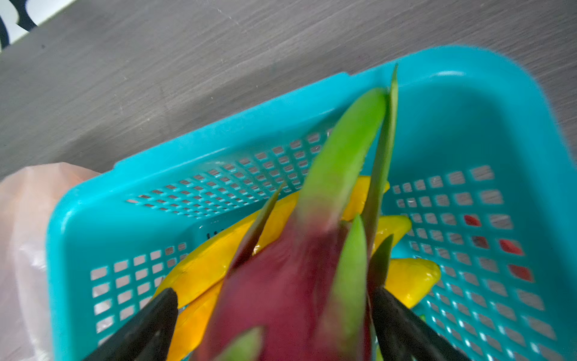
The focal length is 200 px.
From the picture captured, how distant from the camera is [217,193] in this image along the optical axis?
0.156m

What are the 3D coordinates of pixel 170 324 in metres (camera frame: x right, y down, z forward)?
(-0.046, 0.058, 0.088)

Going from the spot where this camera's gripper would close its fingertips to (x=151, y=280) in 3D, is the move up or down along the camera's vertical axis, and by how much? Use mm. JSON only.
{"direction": "down", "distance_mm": 26}

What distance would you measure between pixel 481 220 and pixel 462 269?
0.036m

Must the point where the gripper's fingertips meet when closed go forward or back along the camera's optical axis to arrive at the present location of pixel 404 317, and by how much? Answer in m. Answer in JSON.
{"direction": "back", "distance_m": 0.023}

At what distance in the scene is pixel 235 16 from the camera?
229 mm

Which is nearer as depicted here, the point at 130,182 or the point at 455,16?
the point at 130,182

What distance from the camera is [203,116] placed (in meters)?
0.230

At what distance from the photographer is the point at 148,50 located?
0.837ft

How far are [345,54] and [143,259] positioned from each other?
9.94 inches

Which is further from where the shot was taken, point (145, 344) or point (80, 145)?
point (80, 145)

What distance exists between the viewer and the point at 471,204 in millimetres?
105

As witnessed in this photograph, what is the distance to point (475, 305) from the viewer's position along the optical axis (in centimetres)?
11.3

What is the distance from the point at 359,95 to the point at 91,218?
17.5cm

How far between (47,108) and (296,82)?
1.178ft

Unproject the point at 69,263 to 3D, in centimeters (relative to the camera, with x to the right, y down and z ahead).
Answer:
(-13.1, 4.8, 12.8)

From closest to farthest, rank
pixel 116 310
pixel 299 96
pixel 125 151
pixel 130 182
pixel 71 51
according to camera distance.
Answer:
pixel 299 96 → pixel 130 182 → pixel 116 310 → pixel 125 151 → pixel 71 51

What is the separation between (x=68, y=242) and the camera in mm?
128

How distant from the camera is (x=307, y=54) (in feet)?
0.677

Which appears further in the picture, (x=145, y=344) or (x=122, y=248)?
(x=122, y=248)

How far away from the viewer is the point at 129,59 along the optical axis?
10.30 inches

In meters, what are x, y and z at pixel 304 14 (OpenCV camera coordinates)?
(0.029, -0.163, 0.210)

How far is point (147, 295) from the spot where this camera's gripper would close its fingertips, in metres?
0.129

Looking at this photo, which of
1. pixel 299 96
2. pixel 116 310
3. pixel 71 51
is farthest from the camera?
pixel 71 51

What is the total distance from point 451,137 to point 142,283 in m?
0.226

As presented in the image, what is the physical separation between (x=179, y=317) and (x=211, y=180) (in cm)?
8.3

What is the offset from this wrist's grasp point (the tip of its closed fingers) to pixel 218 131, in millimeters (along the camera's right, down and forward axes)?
(-29, -75, 11)
